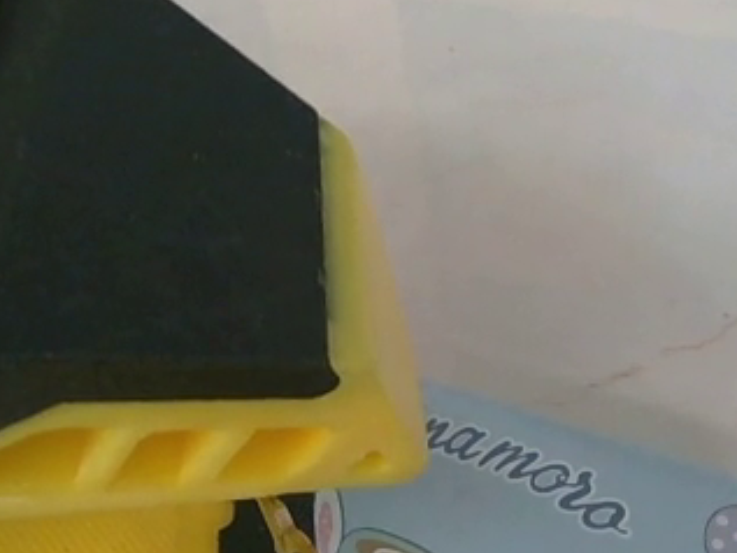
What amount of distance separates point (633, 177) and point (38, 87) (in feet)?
1.030

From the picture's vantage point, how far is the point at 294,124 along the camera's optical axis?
9.7 centimetres

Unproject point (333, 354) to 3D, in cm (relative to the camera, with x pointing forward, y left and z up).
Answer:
(8.0, 0.3, -0.7)

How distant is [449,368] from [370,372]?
9.46 inches

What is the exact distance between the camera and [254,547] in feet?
0.402

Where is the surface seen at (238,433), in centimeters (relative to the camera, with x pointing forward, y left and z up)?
(8.0, 1.2, -1.4)

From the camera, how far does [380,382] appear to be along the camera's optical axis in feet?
0.274

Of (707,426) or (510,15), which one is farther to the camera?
(510,15)

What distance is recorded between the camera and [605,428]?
29.7cm

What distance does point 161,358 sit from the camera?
0.222 ft

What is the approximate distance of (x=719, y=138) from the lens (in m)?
0.370

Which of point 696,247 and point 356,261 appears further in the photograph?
point 696,247

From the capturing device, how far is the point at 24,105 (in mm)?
78

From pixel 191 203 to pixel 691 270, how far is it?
0.282 metres

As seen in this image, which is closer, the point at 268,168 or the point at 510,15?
the point at 268,168

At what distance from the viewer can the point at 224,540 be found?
0.402 feet

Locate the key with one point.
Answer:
[308, 540]

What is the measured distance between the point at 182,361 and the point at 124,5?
0.141 ft
